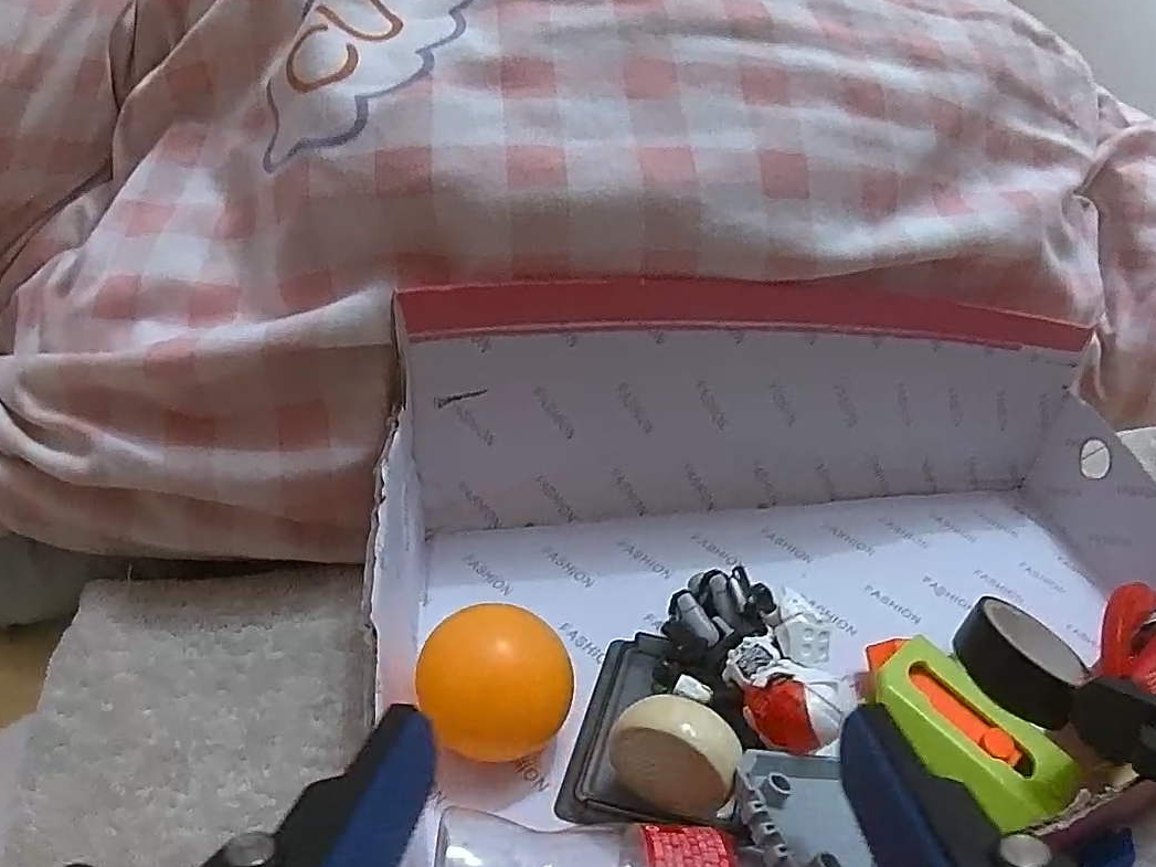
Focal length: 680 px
I'd like to know the width of the orange ball. Tell me briefly. Answer: 0.038 meters or so.
What's the distance from my viewpoint to the bulky pink checked duvet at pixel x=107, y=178? Tell me briefly. Answer: 0.193 meters.
Using depth, how far is the bulky pink checked duvet at pixel x=107, y=178 from the orange ball at pixel x=494, y=672? Tell me briefly. Answer: 0.270 meters or so.
